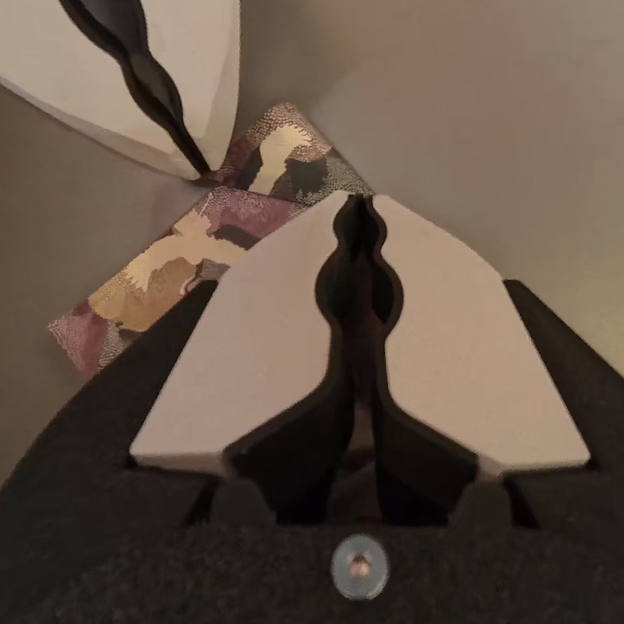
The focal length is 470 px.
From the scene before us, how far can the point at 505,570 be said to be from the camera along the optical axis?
0.170 feet

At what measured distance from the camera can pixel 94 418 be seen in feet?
0.24

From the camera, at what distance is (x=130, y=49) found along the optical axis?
0.526 ft

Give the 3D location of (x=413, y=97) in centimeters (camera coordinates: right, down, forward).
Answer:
(3.3, -6.8, 13.7)

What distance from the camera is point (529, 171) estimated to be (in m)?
0.13

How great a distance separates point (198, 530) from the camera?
0.192ft

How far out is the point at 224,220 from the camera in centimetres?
15.4

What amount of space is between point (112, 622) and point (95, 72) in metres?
0.11

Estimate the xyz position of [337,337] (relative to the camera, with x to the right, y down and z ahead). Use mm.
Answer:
(5, 3, 82)

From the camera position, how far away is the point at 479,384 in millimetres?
73

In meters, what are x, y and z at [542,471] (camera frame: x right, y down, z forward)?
(0.031, 0.020, 0.064)

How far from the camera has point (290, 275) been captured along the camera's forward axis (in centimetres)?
9.6

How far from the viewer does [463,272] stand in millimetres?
93
